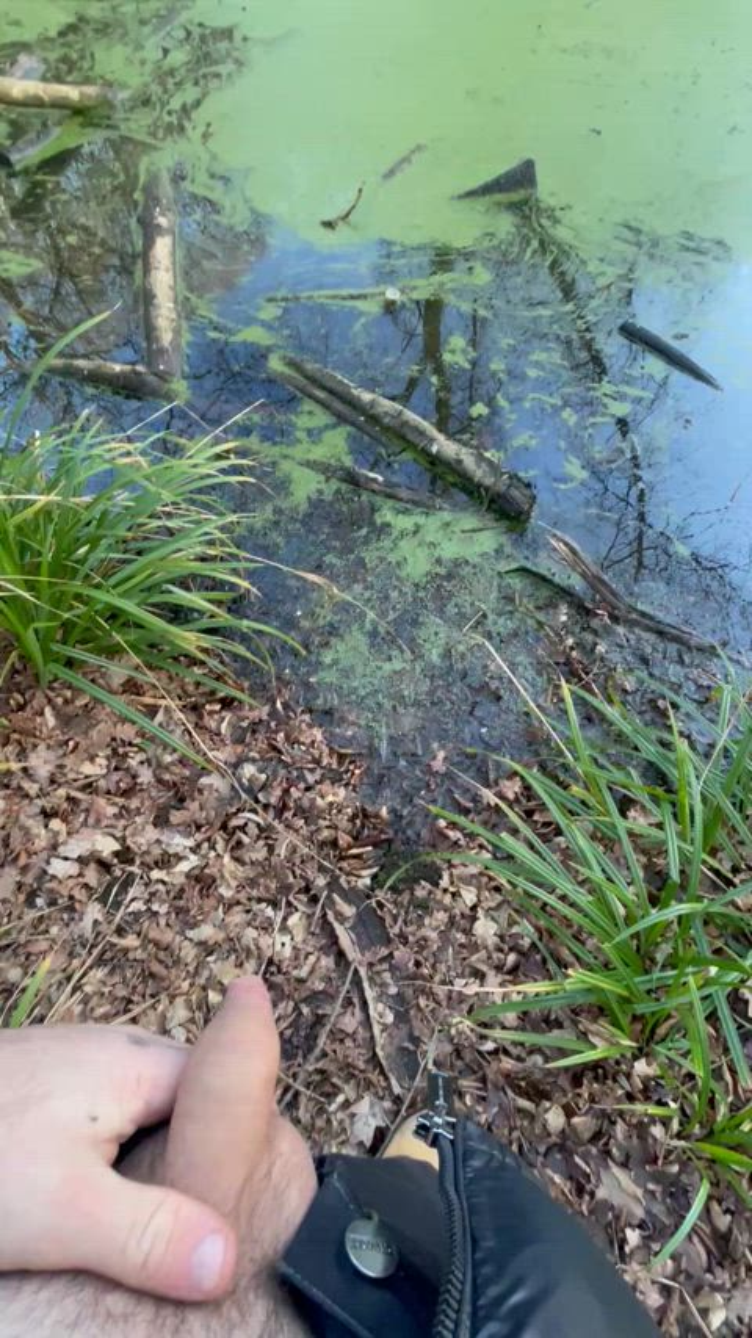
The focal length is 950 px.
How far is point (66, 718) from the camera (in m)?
1.526
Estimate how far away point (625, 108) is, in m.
2.746
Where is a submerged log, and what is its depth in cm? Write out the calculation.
Location: (414, 434)
Edge pixels: (282, 359), (533, 503)
Apparent size = √((533 - 282)² + (503 - 359)²) = 289 px
Actual size ≈ 61.2 cm
Distance from the camera = focal length · actual size / apparent size = 950 · 61.2 / 289 = 201.2 cm
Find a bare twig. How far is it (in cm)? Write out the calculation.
Location: (367, 994)
Edge pixels: (328, 906), (400, 1097)
Apparent size = √((400 - 328)² + (1097 - 906)²) = 204 px
Actual size ≈ 29.7 cm
Distance from the camera = focal length · actual size / apparent size = 950 · 29.7 / 204 = 138.3 cm
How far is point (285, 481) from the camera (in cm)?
195.8
